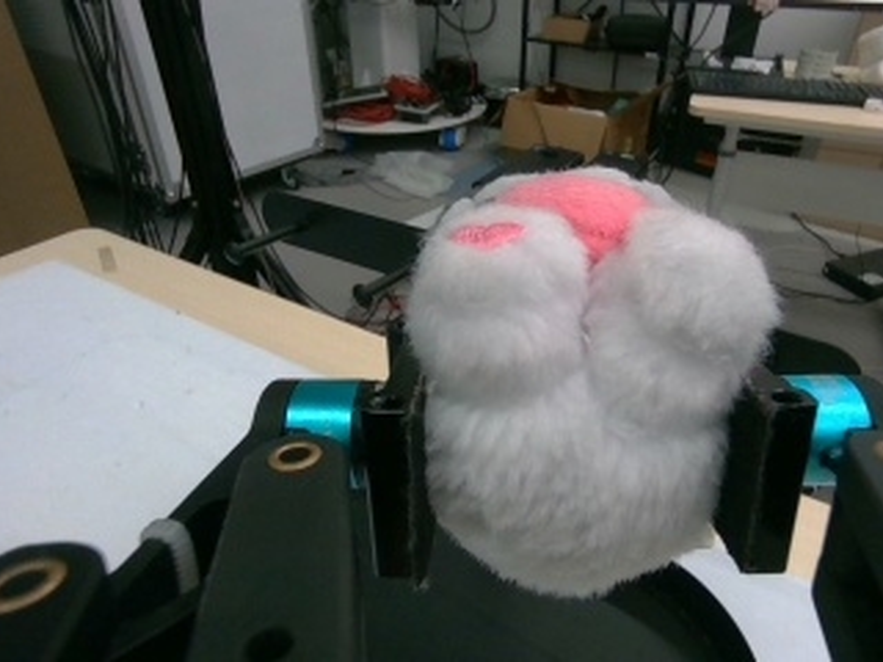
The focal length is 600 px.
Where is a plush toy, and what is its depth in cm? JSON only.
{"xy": [591, 304], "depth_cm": 8.4}
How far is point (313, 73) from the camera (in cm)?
248.2
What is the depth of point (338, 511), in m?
0.06
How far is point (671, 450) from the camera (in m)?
0.08
